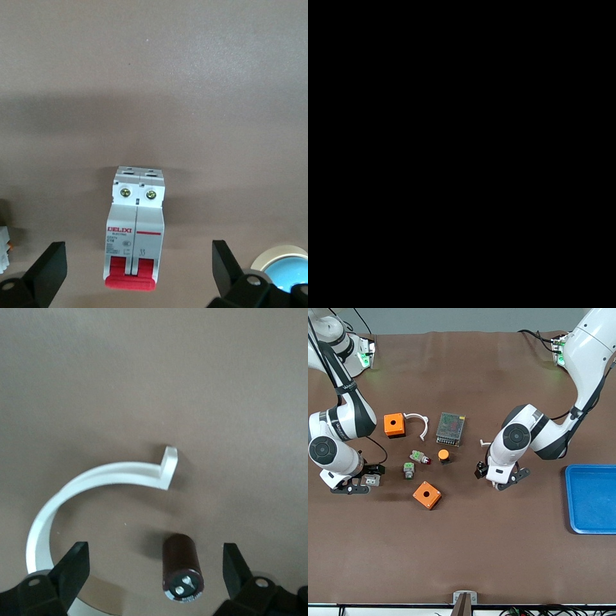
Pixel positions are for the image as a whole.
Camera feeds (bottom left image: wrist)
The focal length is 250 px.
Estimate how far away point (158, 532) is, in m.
0.211
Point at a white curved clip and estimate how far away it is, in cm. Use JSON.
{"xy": [95, 484], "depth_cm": 17.2}
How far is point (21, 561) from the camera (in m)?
0.216
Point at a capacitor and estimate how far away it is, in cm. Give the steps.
Position in the image: (182, 570)
Edges: (183, 534), (183, 601)
Apparent span = 601 − 534 = 67 px
True span ≈ 5.1 cm
Depth = focal length × true span / apparent span = 250 × 5.1 / 67 = 19.0 cm
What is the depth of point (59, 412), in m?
0.182
